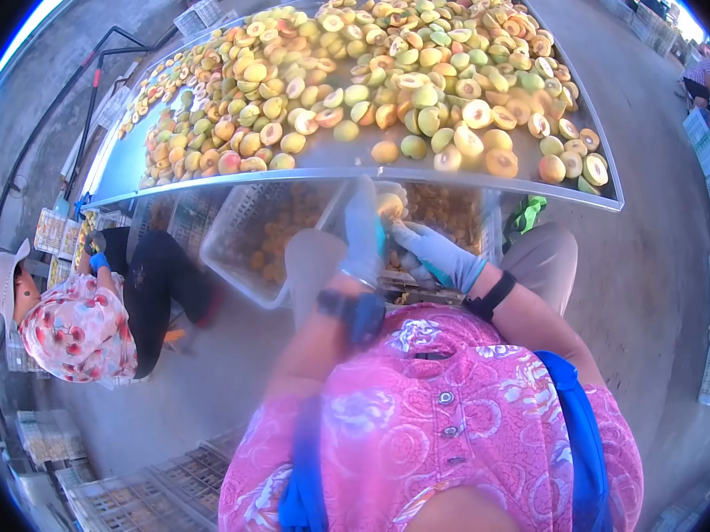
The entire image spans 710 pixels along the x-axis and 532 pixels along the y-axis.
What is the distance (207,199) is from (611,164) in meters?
1.386

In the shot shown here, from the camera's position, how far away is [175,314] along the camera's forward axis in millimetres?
1075

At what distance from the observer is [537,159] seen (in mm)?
455

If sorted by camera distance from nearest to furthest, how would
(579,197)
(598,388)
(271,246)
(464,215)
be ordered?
1. (598,388)
2. (579,197)
3. (464,215)
4. (271,246)

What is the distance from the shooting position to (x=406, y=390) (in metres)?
0.235

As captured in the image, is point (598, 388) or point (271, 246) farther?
point (271, 246)

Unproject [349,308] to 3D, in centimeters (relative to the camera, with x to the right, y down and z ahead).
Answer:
(-0.7, 5.7, 36.2)

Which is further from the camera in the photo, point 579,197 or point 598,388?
point 579,197

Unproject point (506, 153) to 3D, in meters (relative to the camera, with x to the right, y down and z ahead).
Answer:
(0.293, -0.221, 0.439)

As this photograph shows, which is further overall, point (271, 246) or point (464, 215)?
point (271, 246)

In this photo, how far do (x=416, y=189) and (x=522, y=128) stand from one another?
0.367m

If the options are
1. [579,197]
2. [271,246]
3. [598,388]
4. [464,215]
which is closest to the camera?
[598,388]

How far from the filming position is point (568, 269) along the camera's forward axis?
15.81 inches

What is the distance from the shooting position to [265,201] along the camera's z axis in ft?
3.004

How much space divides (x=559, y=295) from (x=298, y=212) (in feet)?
2.627

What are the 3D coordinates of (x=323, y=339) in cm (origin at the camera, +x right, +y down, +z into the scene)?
(-4.3, 10.0, 36.0)

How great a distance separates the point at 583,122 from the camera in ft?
1.433

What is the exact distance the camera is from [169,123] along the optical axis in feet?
2.412

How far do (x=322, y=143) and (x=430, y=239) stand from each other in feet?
1.255

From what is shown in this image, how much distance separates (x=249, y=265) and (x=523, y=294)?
2.938 feet

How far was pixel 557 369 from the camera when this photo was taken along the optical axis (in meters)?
0.206

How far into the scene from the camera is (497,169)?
0.437 meters

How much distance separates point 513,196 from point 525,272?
25.1 centimetres
